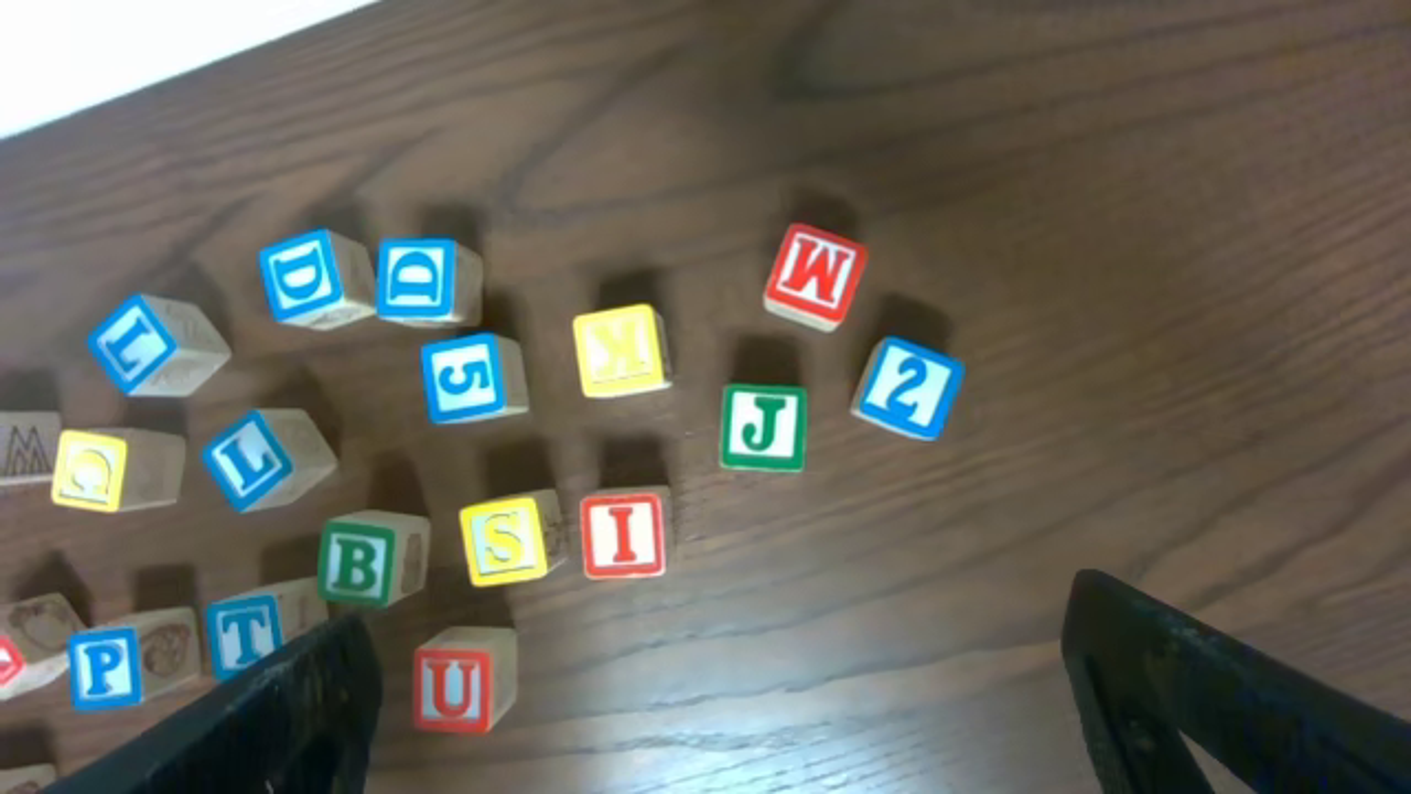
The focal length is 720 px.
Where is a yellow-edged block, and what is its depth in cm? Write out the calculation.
Pixel: (512, 528)
Edges: (466, 548), (560, 531)
Span in the image = √((560 − 466)² + (548 − 531)²) = 96 px
True span ≈ 3.5 cm
Depth = focal length × true span ÷ span in the image = 720 × 3.5 ÷ 96 = 26.2 cm
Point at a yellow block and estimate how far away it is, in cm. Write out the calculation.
Pixel: (91, 466)
Edges: (84, 509), (96, 433)
Span in the image = √((96 − 84)² + (509 − 433)²) = 77 px
True span ≈ 3.1 cm
Depth = focal length × true span ÷ span in the image = 720 × 3.1 ÷ 77 = 29.0 cm
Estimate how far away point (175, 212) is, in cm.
31.8
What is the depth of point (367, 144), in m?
0.310
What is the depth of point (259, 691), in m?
0.073
